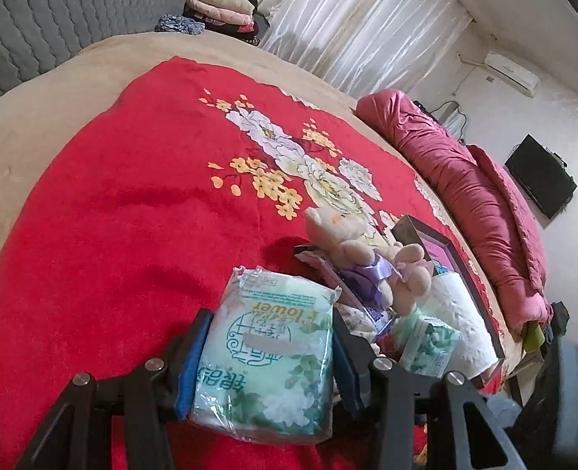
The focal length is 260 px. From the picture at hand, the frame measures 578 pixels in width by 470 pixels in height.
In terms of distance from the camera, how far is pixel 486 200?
0.784 m

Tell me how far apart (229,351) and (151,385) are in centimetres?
3.2

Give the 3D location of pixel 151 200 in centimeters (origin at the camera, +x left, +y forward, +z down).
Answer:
(10.9, 18.5, -2.9)

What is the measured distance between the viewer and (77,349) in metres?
0.087

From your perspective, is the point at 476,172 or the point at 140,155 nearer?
the point at 140,155

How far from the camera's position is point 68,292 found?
10.1 centimetres

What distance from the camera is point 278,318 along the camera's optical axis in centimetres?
9.8

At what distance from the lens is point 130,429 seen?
4.2cm

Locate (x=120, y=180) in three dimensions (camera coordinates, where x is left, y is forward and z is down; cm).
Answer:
(13.6, 17.6, -4.7)

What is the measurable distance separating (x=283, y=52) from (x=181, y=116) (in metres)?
2.632

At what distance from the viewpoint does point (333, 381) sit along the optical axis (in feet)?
0.285

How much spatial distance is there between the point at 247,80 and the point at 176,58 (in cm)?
18.6

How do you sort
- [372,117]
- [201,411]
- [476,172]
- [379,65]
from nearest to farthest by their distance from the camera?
1. [201,411]
2. [476,172]
3. [372,117]
4. [379,65]

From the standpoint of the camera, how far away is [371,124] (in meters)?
1.142

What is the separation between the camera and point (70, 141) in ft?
0.541

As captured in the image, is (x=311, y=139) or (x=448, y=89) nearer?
(x=311, y=139)

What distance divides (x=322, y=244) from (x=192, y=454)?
17.0cm

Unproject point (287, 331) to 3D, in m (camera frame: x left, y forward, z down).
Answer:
(0.000, 0.094, 0.037)

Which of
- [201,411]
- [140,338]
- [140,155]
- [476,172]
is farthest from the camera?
[476,172]

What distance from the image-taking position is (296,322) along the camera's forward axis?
0.098 metres

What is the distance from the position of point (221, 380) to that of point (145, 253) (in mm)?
109

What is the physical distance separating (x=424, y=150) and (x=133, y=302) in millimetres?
1229
